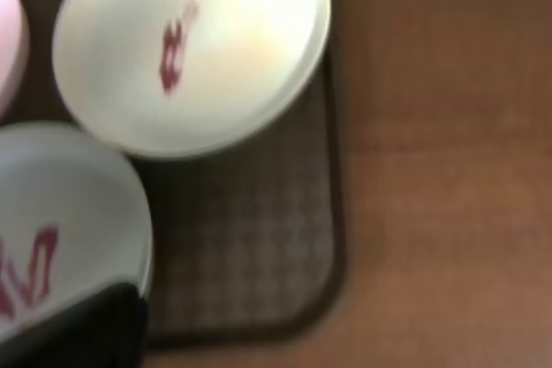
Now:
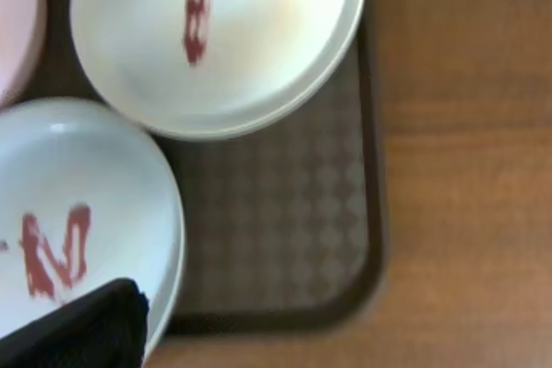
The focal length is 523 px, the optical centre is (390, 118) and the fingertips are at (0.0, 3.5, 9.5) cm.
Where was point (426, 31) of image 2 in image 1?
[386, 58]
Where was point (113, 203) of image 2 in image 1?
[82, 224]
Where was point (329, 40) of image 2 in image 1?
[295, 68]
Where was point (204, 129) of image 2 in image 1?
[177, 150]
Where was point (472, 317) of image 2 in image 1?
[436, 324]
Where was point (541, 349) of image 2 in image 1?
[504, 354]
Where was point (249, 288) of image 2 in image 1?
[216, 303]
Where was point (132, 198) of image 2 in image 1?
[102, 219]
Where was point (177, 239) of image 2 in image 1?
[145, 258]
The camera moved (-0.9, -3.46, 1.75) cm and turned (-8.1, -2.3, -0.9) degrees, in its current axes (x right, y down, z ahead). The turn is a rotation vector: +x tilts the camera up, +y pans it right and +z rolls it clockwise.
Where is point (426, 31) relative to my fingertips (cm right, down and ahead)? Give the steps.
Match in image 1: (386, 58)
Lens distortion: small
With the camera's turn undone = (386, 58) rotated by (8.1, 2.3, 0.9) degrees = (409, -19)
Parallax in y = -19 - 31 = -50 px
Pixels from centre = -19 - 118 = -137 px
Depth = (focal length · move down - pixels from centre · move ahead) / parallax = (523 · (-3.46) - (-137) · 1.75) / (-50) = (-1809.58 - (-239.75)) / (-50) = -1569.83 / (-50) = 31.4 cm
Right of the camera = (x - centre x) · depth / focal length = (426 - 390) · 31.4 / 523 = 2.2 cm
Down from the camera = (y - centre y) · depth / focal length = (31 - 118) · 31.4 / 523 = -5.2 cm
From the fingertips = (right, down, depth) - fingertips = (2.2, -5.2, 31.4) - (0.0, 3.5, 9.5) = (2.2, -8.7, 21.9) cm
Between the fingers? no
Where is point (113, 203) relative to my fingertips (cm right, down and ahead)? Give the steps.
Match in image 1: (82, 224)
Lens distortion: small
With the camera's turn undone = (82, 224) rotated by (8.1, 2.3, 0.9) degrees = (114, 143)
Parallax in y = 143 - 203 = -60 px
Pixels from centre = 143 - 118 = 25 px
Depth = (focal length · move down - pixels from centre · move ahead) / parallax = (523 · (-3.46) - 25 · 1.75) / (-60) = (-1809.58 - 43.75) / (-60) = -1853.33 / (-60) = 30.9 cm
Right of the camera ≈ -16.6 cm
Down from the camera ≈ 5.0 cm
From the fingertips = (right, down, depth) - fingertips = (-16.6, 5.0, 30.9) - (0.0, 3.5, 9.5) = (-16.6, 1.5, 21.4) cm
Between the fingers? no
